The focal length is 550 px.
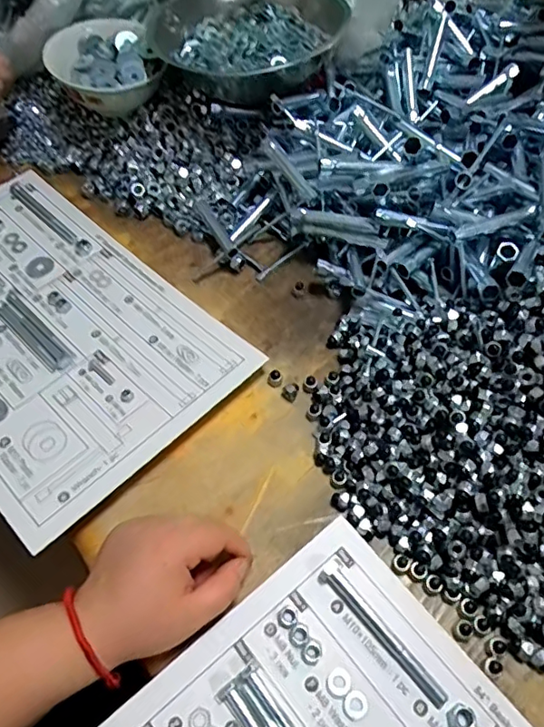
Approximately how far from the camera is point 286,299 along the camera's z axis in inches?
21.95

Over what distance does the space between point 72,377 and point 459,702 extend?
0.390 metres

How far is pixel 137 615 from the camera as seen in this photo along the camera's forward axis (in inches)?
13.74

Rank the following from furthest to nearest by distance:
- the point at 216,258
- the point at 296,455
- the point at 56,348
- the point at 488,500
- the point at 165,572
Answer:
the point at 216,258 > the point at 56,348 > the point at 296,455 > the point at 488,500 > the point at 165,572

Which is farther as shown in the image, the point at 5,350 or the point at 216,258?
the point at 216,258

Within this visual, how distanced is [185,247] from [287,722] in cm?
44.5

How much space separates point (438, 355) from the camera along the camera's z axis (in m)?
0.452

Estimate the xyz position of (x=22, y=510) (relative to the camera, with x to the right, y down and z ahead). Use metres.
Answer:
(-0.191, 0.112, 0.421)

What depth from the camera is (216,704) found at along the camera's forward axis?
365mm

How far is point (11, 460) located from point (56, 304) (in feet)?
0.551

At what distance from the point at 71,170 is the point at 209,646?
1.785ft

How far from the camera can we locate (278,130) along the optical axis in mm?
607

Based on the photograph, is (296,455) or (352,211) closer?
(296,455)

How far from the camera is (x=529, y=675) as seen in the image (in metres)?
0.377

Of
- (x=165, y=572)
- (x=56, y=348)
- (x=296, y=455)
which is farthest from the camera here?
(x=56, y=348)

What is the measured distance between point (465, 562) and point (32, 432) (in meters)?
0.356

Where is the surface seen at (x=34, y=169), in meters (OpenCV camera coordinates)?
(-0.286, -0.234, 0.664)

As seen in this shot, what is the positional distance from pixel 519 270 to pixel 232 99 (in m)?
0.372

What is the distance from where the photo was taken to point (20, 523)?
0.412 m

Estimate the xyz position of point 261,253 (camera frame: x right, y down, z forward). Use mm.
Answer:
(-11, -117, 592)

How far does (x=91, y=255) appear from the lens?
1.934ft

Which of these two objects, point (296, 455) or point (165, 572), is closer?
point (165, 572)

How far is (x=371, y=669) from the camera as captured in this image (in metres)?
0.377
